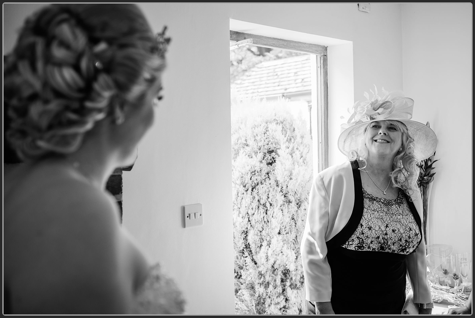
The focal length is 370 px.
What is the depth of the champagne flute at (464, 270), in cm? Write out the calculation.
Endpoints: (461, 253), (464, 293)
True span ≈ 22.0 cm
Span in the image = √((464 − 461)² + (293 − 253)²) = 40 px
Depth = focal length × true span ÷ span in the image = 370 × 22.0 ÷ 40 = 203.5 cm
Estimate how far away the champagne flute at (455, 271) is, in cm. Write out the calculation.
Endpoints: (453, 255), (456, 289)
True span ≈ 19.0 cm
Span in the image = √((456 − 453)² + (289 − 255)²) = 34 px
Depth = focal length × true span ÷ span in the image = 370 × 19.0 ÷ 34 = 206.8 cm
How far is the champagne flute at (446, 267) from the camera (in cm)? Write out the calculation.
Endpoints: (445, 256), (446, 285)
True span ≈ 16.9 cm
Span in the image = √((446 − 445)² + (285 − 256)²) = 29 px
Depth = focal length × true span ÷ span in the image = 370 × 16.9 ÷ 29 = 215.6 cm
